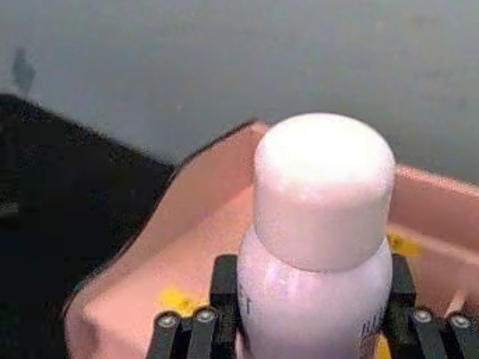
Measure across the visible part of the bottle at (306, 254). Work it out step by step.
Physical size ≈ 3.8 cm
Opposite edges: (239, 253), (390, 256)
Size in pixels = √((390 - 239)² + (256 - 253)²) = 151 px
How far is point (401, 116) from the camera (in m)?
0.447
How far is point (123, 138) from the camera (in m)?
0.707
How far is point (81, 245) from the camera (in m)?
0.510
